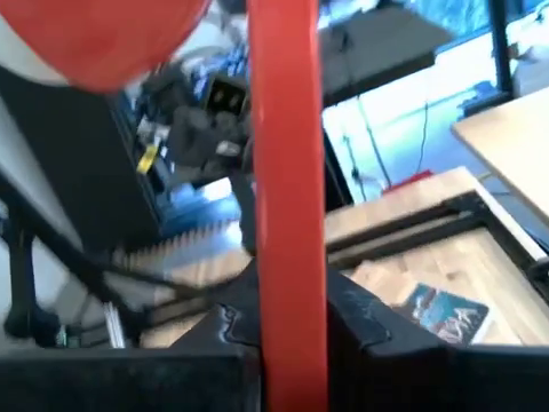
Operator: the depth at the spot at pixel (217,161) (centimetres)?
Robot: 37.9
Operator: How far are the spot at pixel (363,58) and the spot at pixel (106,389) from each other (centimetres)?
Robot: 104.4
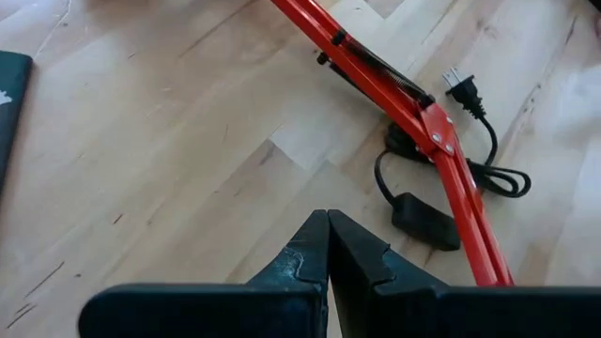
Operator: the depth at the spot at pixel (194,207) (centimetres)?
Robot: 19.9
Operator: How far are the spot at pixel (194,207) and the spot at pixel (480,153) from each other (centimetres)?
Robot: 26.5
